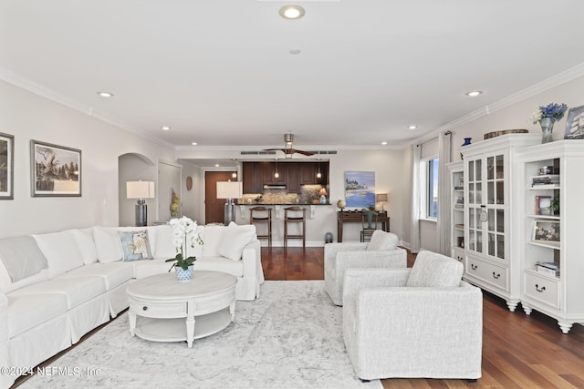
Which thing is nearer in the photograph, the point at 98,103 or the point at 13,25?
the point at 13,25

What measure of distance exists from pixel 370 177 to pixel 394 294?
6418 mm

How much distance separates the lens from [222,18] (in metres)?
2.35

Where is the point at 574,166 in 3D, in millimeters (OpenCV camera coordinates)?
(2597, -260, 3123)

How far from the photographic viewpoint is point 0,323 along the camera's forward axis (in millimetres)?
2221

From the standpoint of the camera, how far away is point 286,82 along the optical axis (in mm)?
3660

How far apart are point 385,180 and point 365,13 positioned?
654cm

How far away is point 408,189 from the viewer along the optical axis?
26.4ft

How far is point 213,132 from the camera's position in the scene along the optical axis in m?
6.49

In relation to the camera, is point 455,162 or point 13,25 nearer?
point 13,25

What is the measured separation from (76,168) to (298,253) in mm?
4546

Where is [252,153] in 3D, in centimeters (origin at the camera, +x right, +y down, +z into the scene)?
(-96, -99, 823)

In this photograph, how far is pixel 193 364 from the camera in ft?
8.35

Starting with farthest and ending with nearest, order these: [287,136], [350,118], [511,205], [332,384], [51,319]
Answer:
1. [287,136]
2. [350,118]
3. [511,205]
4. [51,319]
5. [332,384]

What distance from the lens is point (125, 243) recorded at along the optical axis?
4328mm

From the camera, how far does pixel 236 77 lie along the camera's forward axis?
3.52m

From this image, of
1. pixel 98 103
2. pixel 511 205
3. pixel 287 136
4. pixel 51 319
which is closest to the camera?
pixel 51 319

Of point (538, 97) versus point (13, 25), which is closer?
point (13, 25)

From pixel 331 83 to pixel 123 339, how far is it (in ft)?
10.6

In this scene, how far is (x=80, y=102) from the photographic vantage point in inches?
173

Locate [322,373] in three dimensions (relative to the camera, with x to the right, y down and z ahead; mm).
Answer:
(219, 1279, 2428)

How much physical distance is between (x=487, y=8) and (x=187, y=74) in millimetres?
2616

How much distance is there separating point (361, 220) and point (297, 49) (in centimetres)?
570
